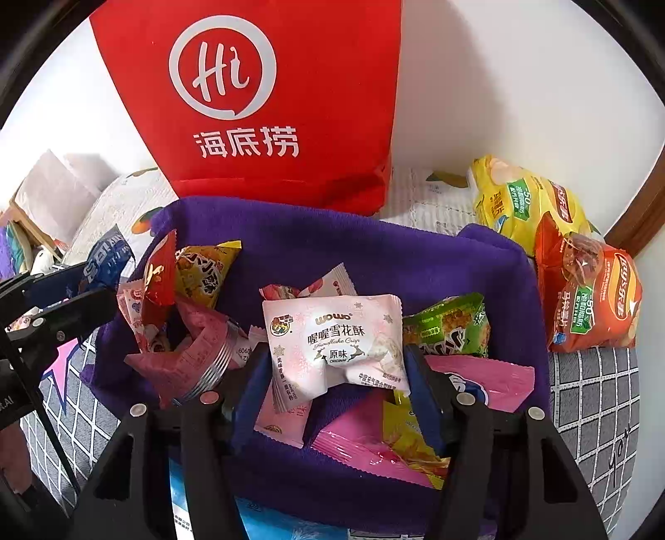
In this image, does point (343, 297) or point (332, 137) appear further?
point (332, 137)

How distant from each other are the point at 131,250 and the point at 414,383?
144mm

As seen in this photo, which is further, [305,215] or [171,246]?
[305,215]

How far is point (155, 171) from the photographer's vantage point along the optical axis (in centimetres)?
31.1

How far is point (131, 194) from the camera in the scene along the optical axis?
291 millimetres

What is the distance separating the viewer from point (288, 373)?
9.7cm

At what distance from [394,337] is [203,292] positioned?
0.133 metres

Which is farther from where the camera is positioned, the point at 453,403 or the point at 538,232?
the point at 538,232

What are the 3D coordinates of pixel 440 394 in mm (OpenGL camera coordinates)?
(36, -39, -78)

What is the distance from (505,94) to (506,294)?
218 millimetres

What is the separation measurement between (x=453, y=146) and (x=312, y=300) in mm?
266

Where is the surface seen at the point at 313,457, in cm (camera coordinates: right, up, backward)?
(-1.6, -11.4, -13.9)

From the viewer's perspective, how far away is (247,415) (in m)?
0.076

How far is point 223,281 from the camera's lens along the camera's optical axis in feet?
0.668

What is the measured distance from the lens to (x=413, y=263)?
193 mm

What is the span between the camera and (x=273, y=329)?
4.33 inches

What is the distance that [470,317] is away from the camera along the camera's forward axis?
125 millimetres

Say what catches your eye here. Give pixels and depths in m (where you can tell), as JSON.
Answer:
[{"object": "pink-white snowflake crisp packet", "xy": [337, 341], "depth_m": 0.100}, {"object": "green packet", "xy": [449, 328], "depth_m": 0.132}, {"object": "tall red paper bag", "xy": [270, 104], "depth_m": 0.133}, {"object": "checked cloth", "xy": [594, 399]}, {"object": "orange chip bag", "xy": [590, 299]}, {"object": "yellow chip bag", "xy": [524, 204], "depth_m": 0.184}]
